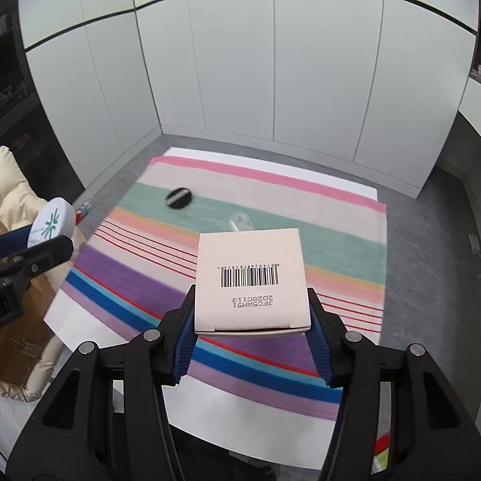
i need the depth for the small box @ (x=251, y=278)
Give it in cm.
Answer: about 10.1 centimeters
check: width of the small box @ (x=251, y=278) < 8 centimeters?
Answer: yep
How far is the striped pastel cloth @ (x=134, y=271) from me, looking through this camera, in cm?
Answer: about 35.6 centimeters
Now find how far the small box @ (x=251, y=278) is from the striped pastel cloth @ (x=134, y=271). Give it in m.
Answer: about 0.328 meters
